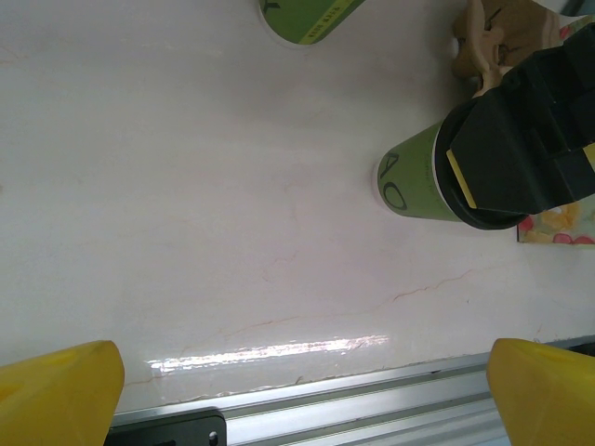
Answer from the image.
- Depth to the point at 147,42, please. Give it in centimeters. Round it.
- 27 centimeters
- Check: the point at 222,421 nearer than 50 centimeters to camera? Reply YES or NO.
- YES
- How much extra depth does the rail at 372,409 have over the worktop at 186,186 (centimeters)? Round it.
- 5 centimeters
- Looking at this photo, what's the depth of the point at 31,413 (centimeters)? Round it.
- 6 centimeters
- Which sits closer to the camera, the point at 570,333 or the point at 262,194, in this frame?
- the point at 262,194
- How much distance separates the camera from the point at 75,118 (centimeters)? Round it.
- 25 centimeters
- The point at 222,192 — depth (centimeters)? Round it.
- 29 centimeters
